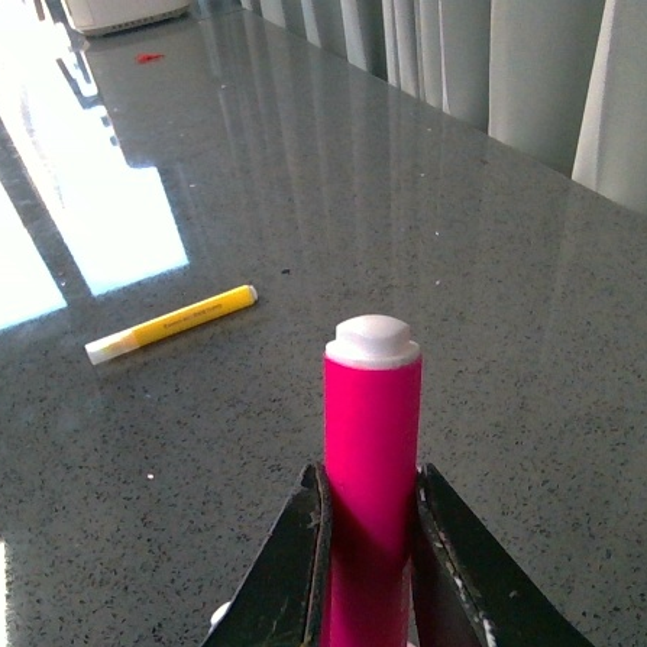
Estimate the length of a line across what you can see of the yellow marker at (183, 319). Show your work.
Actual size ≈ 13.3 cm
Opposite edges: (89, 356), (255, 292)
Size in the image = sqrt((255 - 89)^2 + (356 - 292)^2) = 178 px
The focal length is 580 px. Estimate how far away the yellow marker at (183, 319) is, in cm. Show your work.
Distance from the camera = focal length * actual size / size in the image = 580 * 13.3 / 178 = 43.3 cm
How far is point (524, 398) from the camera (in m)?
0.348
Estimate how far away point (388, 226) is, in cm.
51.7
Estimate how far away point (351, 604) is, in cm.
9.5
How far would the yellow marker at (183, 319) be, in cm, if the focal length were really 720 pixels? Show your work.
Distance from the camera = focal length * actual size / size in the image = 720 * 13.3 / 178 = 53.8 cm
